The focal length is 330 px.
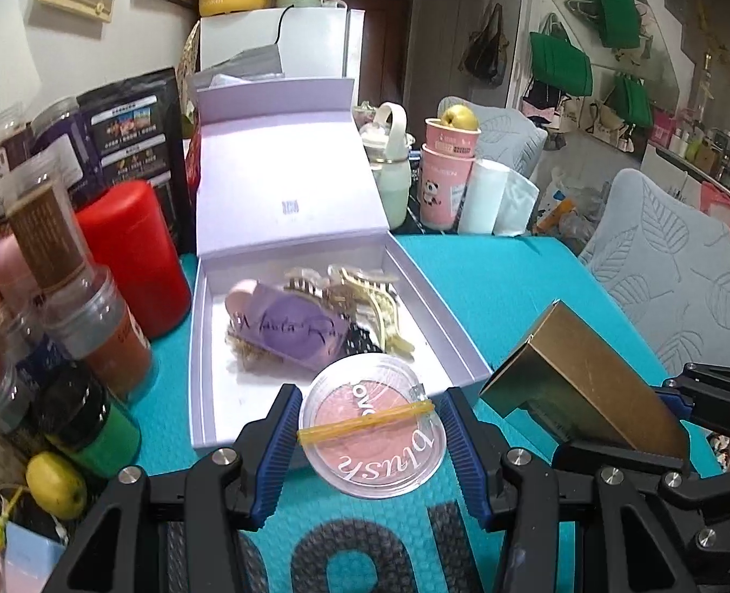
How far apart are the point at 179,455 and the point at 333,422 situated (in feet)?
0.65

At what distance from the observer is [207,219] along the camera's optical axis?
0.34 metres

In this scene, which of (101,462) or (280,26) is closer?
(101,462)

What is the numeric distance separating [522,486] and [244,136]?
0.47 meters

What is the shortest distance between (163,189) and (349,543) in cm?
41.9

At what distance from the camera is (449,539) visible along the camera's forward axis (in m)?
0.19

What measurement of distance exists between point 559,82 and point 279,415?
2115mm

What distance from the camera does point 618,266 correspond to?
1.561ft

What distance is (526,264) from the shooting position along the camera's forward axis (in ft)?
1.51

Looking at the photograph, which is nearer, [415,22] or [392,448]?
[392,448]

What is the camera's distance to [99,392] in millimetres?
182

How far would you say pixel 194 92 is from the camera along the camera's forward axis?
19.79 inches

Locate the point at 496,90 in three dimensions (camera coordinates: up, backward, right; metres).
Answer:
(1.385, -1.785, 0.869)

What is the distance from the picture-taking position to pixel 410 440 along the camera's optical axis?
0.11 meters

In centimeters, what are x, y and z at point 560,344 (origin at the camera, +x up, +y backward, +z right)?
(-1.8, -11.0, 7.5)

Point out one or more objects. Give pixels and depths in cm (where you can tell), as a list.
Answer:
- red canister [137,253]: 25.8 cm
- lemon [56,484]
- round clear blush compact [375,444]
- open lavender box [426,291]: 32.5 cm
- pale green bottle [391,178]: 45.3 cm
- white roll [483,194]: 48.5 cm

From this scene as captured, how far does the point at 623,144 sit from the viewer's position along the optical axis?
1.66 meters
